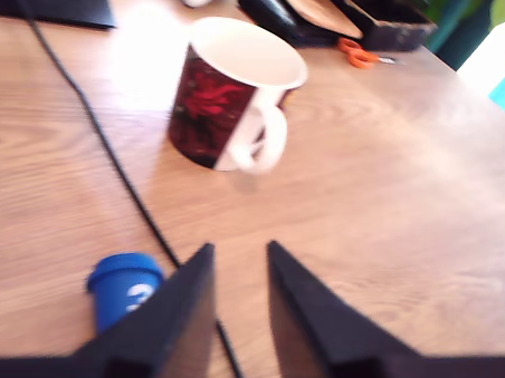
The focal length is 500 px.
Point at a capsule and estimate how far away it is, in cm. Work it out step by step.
Pixel: (124, 288)
Edges: (94, 301), (153, 259)
Apparent size = √((153 − 94)² + (301 − 259)²) = 72 px
True size ≈ 3.2 cm
Depth = focal length × true size ÷ apparent size = 500 × 3.2 ÷ 72 = 22.2 cm
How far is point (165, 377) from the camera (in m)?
0.081
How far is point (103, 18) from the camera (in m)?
0.458
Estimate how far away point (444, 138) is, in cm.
52.2
